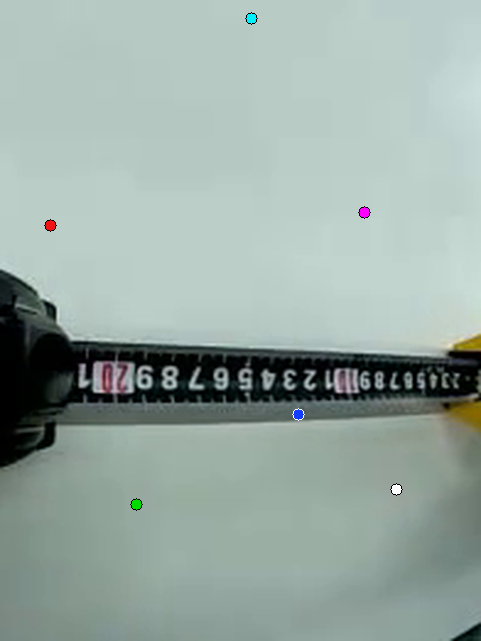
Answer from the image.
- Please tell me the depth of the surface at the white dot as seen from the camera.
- 23.7 centimeters.
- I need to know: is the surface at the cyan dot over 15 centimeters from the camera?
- Yes.
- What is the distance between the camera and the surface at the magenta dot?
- 25.9 centimeters.
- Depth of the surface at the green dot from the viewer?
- 17.1 centimeters.
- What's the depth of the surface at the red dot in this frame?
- 17.4 centimeters.
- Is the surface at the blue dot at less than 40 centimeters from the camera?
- Yes.
